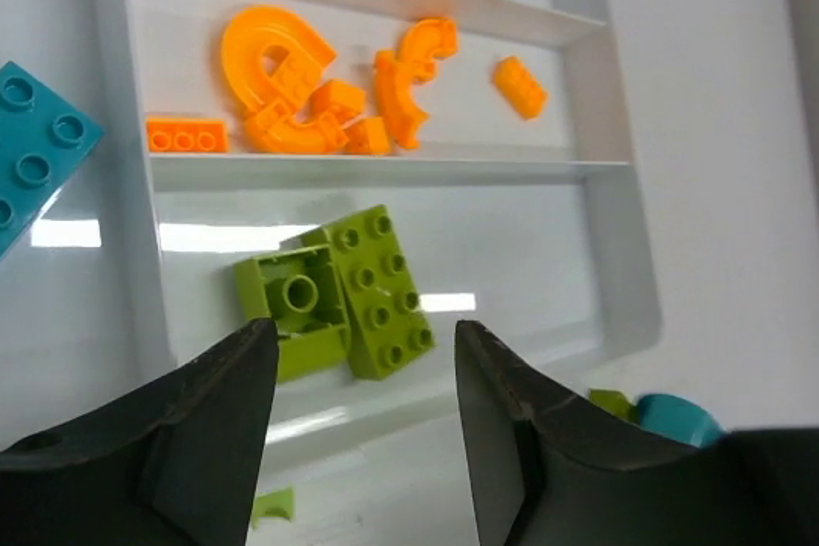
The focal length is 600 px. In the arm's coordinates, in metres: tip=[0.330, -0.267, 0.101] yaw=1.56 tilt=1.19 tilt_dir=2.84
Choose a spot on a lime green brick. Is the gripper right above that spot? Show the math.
Lime green brick: pixel (290, 289)
Spot straight below the gripper: (240, 353)
Gap right in the image ≈ 0.010 m
Gap up in the image ≈ 0.022 m
Image right, in the arm's axes = (cos(yaw), sin(yaw)) = (cos(1.56), sin(1.56)) = (0.011, 1.000)
Image up, in the arm's axes = (-sin(yaw), cos(yaw)) = (-1.000, 0.011)
Move = gap right × image right + gap up × image up = 0.010 × (0.011, 1.000) + 0.022 × (-1.000, 0.011) = (-0.022, 0.010) m
Goal = tip + move = (0.330, -0.267) + (-0.022, 0.010) = (0.308, -0.257) m
Distance to move = √((-0.022)² + 0.010²) = 0.024 m
Lined up (within 0.02 m)? 0.024 ≥ 0.02, so no
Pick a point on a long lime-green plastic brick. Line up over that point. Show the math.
Long lime-green plastic brick: pixel (391, 332)
Spot straight below the gripper: (240, 353)
Gap right in the image ≈ 0.053 m
Gap up in the image ≈ 0.010 m
Image right, in the arm's axes = (cos(yaw), sin(yaw)) = (cos(1.56), sin(1.56)) = (0.011, 1.000)
Image up, in the arm's axes = (-sin(yaw), cos(yaw)) = (-1.000, 0.011)
Move = gap right × image right + gap up × image up = 0.053 × (0.011, 1.000) + 0.010 × (-1.000, 0.011) = (-0.009, 0.053) m
Goal = tip + move = (0.330, -0.267) + (-0.009, 0.053) = (0.321, -0.214) m
Distance to move = √((-0.009)² + 0.053²) = 0.054 m
Already lined up (within 0.02 m)? 0.054 ≥ 0.02, so no
